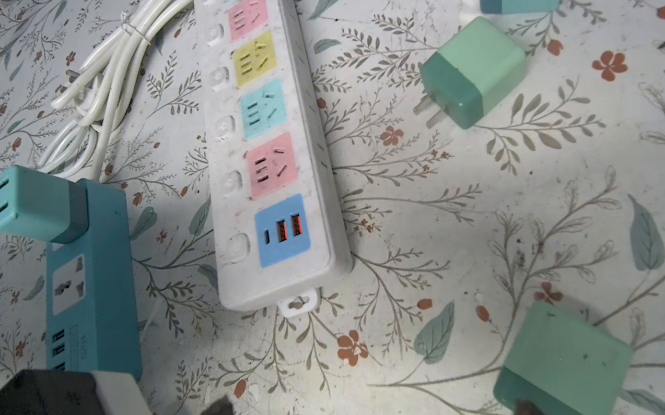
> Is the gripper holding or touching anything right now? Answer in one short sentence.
The gripper does not appear to be holding anything.
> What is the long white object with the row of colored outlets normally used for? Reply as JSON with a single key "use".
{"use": "supplying power to several plugged-in devices at once"}
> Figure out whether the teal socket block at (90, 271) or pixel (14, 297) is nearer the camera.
The teal socket block at (90, 271).
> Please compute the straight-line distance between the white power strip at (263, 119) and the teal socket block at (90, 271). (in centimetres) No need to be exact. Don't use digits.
Seventeen centimetres.
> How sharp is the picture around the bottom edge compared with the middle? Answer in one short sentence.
The bottom edge looks blurrier than the middle of the picture.
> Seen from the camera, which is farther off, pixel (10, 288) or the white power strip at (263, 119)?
Pixel (10, 288).
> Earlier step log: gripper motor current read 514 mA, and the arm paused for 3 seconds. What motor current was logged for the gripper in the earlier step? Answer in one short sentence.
The gripper motor current was logged as 514 mA.
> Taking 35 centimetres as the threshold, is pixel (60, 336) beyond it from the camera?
No.
